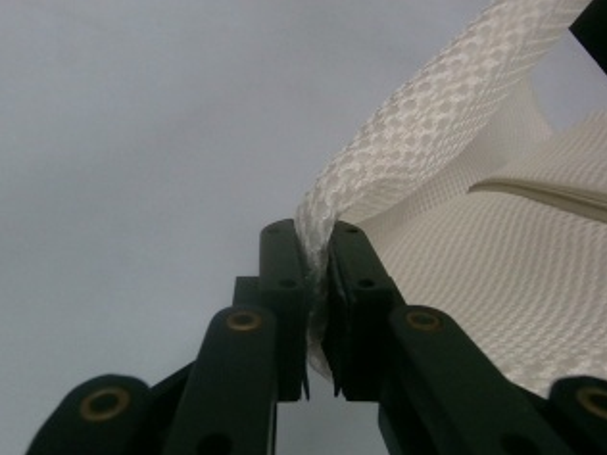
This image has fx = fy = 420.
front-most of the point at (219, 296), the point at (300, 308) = point at (300, 308)
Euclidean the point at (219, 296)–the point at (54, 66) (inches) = 6
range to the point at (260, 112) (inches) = 11
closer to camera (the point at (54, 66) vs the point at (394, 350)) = point at (394, 350)
